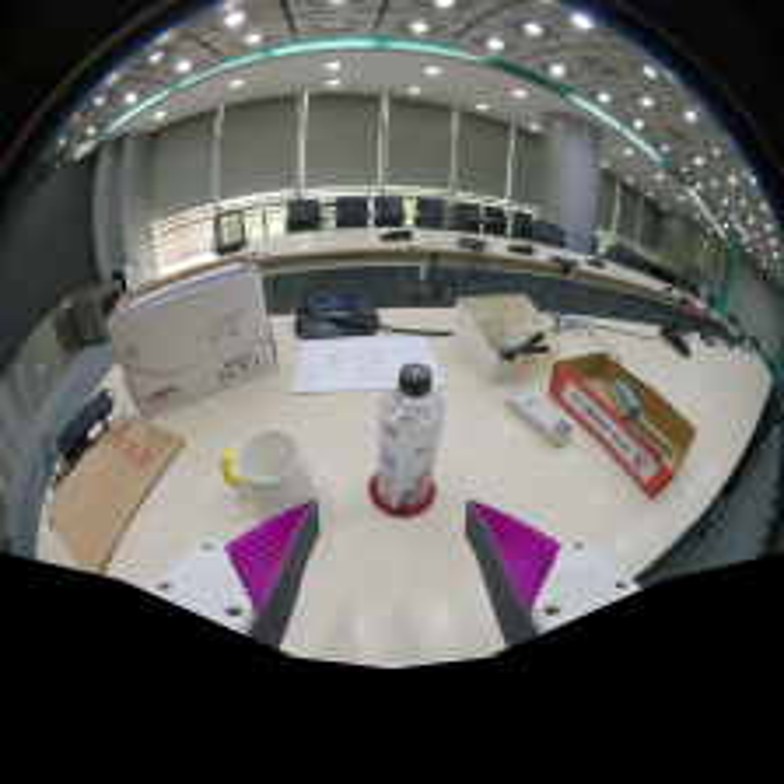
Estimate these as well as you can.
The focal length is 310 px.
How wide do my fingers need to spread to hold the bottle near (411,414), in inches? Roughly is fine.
2 in
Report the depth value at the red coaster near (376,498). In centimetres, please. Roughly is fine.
38 cm
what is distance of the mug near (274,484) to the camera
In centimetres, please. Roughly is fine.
30 cm
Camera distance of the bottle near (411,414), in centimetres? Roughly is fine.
28 cm
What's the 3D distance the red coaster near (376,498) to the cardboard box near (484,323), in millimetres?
454 mm
